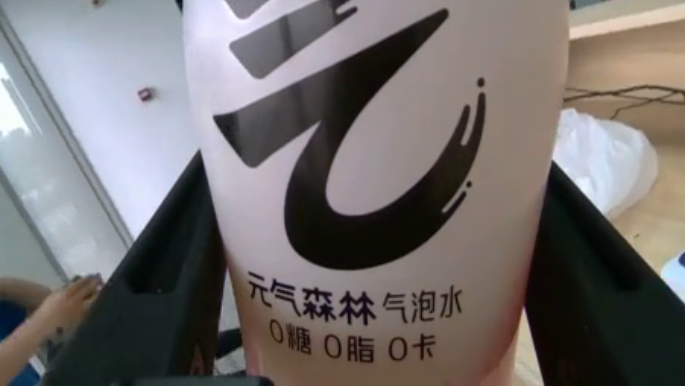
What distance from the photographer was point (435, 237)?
7.7 cm

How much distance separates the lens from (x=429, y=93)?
0.221ft

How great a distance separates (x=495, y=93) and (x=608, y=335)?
1.52 inches

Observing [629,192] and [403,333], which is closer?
[403,333]

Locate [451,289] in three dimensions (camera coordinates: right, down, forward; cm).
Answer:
(1.8, 1.6, 8.3)

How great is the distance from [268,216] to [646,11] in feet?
2.35

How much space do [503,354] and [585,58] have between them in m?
0.95

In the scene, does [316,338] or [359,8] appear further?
[316,338]

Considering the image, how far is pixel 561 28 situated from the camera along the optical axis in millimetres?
73

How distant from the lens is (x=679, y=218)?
515mm

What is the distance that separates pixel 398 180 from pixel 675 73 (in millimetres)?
871

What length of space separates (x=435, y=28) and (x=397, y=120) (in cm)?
1.3

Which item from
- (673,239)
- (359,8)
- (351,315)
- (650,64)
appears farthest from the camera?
(650,64)

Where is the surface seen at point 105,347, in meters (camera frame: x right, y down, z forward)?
(-0.034, 0.022, 0.071)

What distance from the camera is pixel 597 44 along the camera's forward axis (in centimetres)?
86.3

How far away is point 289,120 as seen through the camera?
0.230ft

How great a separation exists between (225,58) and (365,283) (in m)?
0.04

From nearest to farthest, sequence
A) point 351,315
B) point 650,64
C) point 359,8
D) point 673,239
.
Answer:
point 359,8 → point 351,315 → point 673,239 → point 650,64

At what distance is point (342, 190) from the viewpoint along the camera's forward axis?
73 mm

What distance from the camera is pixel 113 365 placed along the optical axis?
68 mm

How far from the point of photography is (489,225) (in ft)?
0.26

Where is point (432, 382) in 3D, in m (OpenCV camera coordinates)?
(0.016, 0.034, 0.091)

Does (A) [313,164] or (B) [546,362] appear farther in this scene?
(B) [546,362]
